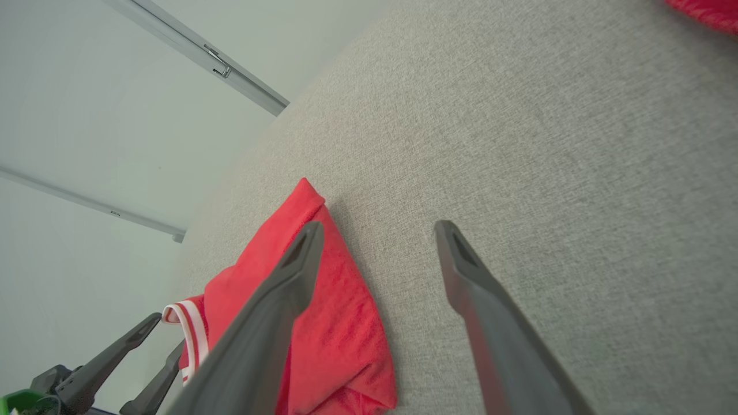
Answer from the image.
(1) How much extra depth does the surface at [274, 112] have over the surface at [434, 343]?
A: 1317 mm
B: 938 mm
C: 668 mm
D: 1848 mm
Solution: C
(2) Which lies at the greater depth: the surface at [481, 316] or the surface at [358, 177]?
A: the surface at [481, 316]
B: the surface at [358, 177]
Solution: B
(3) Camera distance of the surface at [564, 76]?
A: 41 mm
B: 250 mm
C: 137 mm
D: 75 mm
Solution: C
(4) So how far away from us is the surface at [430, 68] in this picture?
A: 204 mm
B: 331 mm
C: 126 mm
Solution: A
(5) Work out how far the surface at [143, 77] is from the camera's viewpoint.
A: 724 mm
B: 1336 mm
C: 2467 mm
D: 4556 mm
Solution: A
